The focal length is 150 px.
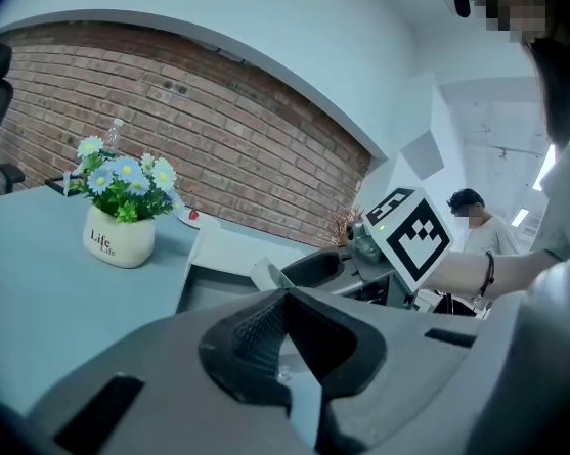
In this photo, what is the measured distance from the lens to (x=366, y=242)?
0.147 meters

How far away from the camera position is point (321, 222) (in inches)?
34.71

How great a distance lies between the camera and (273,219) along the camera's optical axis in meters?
0.754

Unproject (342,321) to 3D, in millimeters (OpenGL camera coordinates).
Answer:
(27, -45, -65)

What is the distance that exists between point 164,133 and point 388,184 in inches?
43.62

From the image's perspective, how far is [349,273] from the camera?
0.140m

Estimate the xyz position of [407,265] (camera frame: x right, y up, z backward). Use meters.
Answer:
(0.101, -0.033, -0.108)

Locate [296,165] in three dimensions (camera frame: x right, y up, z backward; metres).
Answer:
(0.055, 0.301, -0.708)

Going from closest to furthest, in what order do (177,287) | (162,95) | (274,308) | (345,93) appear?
1. (274,308)
2. (177,287)
3. (162,95)
4. (345,93)

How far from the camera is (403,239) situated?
107mm

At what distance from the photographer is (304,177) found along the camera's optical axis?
74.7cm

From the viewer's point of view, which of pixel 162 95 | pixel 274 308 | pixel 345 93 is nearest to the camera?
pixel 274 308

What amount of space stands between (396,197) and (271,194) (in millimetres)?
612

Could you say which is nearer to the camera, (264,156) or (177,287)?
(177,287)

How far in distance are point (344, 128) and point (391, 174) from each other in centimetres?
37.3

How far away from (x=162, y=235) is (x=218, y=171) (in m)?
0.373

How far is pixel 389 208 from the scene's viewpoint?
133 mm

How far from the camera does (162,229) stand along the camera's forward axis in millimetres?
331

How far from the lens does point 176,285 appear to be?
8.43 inches

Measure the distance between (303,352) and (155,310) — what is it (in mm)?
195

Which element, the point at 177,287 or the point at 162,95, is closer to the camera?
the point at 177,287

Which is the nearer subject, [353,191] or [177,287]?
[177,287]

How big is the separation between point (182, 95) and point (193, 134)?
0.577ft
